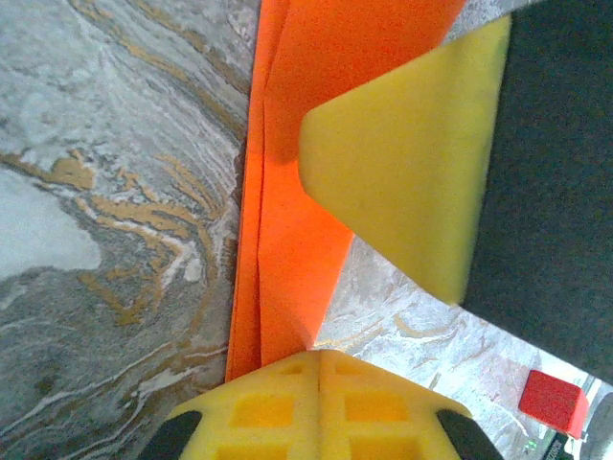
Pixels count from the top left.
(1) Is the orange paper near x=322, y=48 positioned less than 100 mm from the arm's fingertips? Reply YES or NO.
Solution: YES.
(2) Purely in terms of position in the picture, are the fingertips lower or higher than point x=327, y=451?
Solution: Higher.
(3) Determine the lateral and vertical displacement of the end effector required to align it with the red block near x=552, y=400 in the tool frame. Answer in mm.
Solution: right: 157, then down: 135
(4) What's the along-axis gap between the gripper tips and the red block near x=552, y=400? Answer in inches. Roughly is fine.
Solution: 4
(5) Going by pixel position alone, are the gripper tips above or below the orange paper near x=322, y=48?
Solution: Below.
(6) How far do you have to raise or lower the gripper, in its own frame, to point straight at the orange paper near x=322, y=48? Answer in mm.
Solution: up: 72
